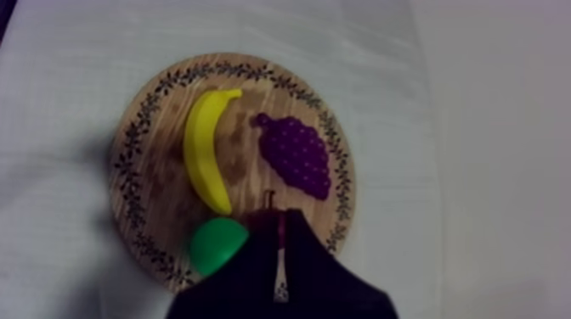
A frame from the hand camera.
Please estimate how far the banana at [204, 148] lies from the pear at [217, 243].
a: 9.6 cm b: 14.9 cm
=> a
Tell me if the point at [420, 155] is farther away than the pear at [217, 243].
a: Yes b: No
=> a
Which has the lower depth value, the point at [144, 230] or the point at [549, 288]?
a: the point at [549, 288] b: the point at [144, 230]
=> b
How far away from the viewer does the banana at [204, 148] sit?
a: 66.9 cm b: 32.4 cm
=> b
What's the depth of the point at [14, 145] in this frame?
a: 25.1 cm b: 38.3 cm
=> a
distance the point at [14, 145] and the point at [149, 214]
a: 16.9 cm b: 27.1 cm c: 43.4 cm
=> a
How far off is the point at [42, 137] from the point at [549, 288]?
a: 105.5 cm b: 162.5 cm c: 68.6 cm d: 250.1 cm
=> c
